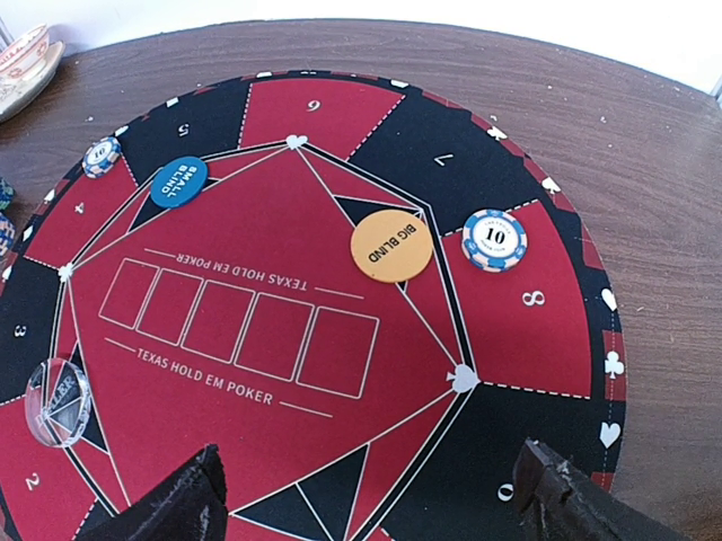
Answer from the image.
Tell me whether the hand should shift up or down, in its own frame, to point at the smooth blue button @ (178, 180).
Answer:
Up.
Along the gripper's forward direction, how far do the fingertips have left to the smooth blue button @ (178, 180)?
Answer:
20.1 cm.
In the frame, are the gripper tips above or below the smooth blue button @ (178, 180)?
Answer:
Below.
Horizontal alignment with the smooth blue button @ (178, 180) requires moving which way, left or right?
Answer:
Left.
